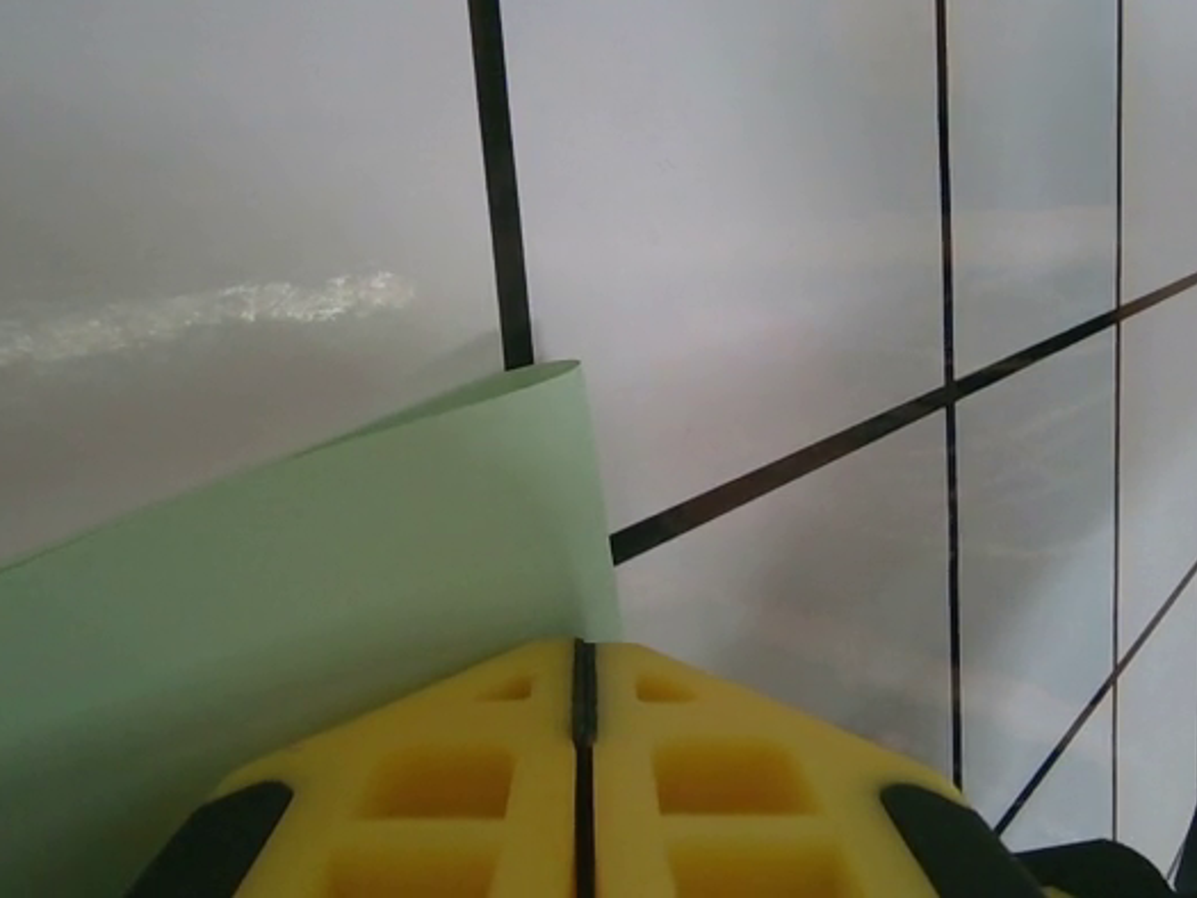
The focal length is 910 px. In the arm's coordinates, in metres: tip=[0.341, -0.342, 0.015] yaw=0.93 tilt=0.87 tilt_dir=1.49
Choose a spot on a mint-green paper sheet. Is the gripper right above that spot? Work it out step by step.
Mint-green paper sheet: at (46, 709)
Going straight down, the gripper lands at: (549, 669)
Error right in the picture ≈ -0.049 m
Error up in the picture ≈ 0.011 m (as if seen from straight overhead; perspective puts the point's pixel below the landing spot)
Picture right, in the arm's axes = (cos(yaw), sin(yaw)) = (cos(0.93), sin(0.93)) = (0.598, 0.802)
Picture up, in the arm's axes = (-sin(yaw), cos(yaw)) = (-0.802, 0.598)
Move = error right × picture right + error up × picture up = -0.049 × (0.598, 0.802) + 0.011 × (-0.802, 0.598) = (-0.038, -0.033) m
Target = tip + move = (0.341, -0.342) + (-0.038, -0.033) = (0.303, -0.375) m
Length of the move = √((-0.038)² + (-0.033)²) = 0.050 m
Lined up (within 0.02 m)? 0.050 ≥ 0.02, so no
